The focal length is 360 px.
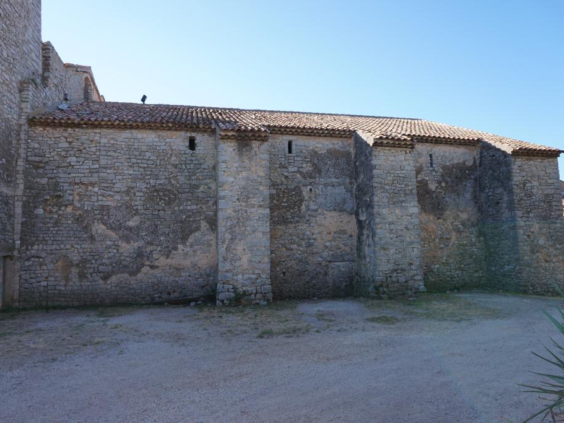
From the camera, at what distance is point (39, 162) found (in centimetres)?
1006

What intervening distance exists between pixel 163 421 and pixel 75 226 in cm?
817

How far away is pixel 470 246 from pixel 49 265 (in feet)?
44.2

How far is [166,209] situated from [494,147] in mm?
11400

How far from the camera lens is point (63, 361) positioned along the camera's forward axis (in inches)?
212

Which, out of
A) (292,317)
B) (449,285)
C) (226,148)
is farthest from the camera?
(449,285)

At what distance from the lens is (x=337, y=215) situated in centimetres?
1203

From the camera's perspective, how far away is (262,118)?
12810 mm

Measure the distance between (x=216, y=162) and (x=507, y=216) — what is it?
9.91 meters

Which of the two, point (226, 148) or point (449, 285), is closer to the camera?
point (226, 148)

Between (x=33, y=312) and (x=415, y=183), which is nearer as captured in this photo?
(x=33, y=312)

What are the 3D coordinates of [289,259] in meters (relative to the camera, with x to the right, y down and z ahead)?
(0.23, 1.51, 11.50)

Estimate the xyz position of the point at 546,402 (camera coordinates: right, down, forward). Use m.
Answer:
(2.94, 2.12, 4.09)

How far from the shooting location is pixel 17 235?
31.6ft

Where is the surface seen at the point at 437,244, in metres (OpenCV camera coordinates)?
(5.37, 1.16, 12.67)

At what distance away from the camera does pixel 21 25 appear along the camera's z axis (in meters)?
10.1

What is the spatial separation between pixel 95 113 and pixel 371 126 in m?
9.44

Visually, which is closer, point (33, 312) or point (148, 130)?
point (33, 312)

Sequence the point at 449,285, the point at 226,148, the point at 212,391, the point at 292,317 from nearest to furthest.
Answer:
the point at 212,391 → the point at 292,317 → the point at 226,148 → the point at 449,285

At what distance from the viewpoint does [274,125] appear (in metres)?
11.8

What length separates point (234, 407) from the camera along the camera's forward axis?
3.90 meters

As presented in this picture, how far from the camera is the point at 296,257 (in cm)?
1156

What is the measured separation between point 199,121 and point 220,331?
680 cm
